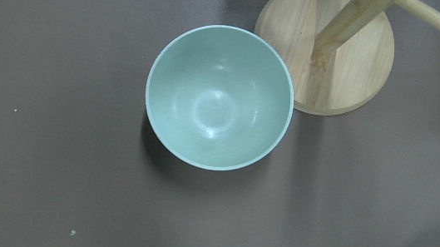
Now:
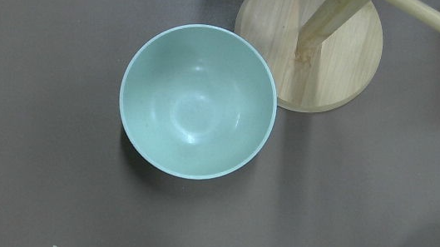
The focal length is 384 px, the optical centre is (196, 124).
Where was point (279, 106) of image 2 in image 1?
[294, 107]
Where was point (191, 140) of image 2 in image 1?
[209, 134]
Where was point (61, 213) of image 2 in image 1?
[81, 199]
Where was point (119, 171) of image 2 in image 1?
[138, 162]
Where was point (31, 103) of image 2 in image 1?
[58, 93]
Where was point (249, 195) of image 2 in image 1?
[261, 190]
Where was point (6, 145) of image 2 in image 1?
[32, 132]
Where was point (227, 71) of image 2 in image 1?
[246, 72]
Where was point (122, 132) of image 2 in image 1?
[144, 124]
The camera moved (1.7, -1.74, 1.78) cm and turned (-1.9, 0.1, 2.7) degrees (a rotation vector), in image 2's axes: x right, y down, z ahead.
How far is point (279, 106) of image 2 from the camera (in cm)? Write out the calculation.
In image 1: (294, 107)
Lens distortion: small
With the camera's turn undone = (294, 107) rotated by (1.9, -0.1, -2.7) degrees = (292, 90)
Disparity in y = 90 - 106 = -16 px
Pixels from centre = 90 - 124 = -34 px
Depth = (focal length * move down - pixels from centre * move ahead) / disparity = (384 * (-1.74) - (-34) * 1.78) / (-16) = (-668.16 - (-60.52)) / (-16) = -607.64 / (-16) = 38.0 cm
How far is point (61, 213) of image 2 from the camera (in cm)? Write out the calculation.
In image 1: (81, 199)
Lens distortion: small
With the camera's turn undone = (81, 199) rotated by (1.9, -0.1, -2.7) degrees = (84, 191)
Disparity in x = 84 - 61 = 23 px
Pixels from centre = 84 - 196 = -112 px
Depth = (focal length * move right - pixels from centre * move ahead) / disparity = (384 * 1.7 - (-112) * 1.78) / 23 = (652.8 - (-199.36)) / 23 = 852.16 / 23 = 37.1 cm
